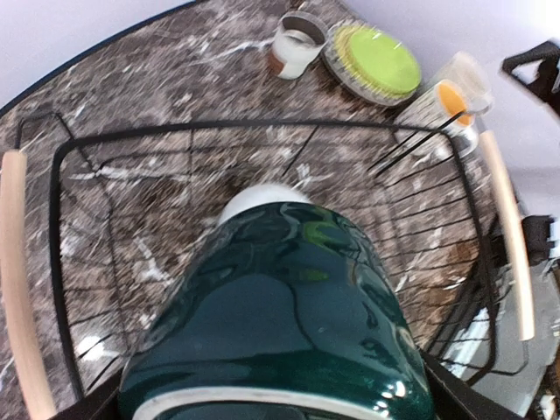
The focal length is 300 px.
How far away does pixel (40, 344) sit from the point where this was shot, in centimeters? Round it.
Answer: 27 centimeters
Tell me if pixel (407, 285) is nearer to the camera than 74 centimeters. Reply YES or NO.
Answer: YES
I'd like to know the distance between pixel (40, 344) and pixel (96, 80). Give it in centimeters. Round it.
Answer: 37 centimeters
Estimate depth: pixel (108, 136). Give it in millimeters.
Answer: 205 millimeters
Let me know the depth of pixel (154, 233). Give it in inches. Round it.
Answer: 14 inches
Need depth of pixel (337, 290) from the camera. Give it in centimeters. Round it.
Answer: 7 centimeters
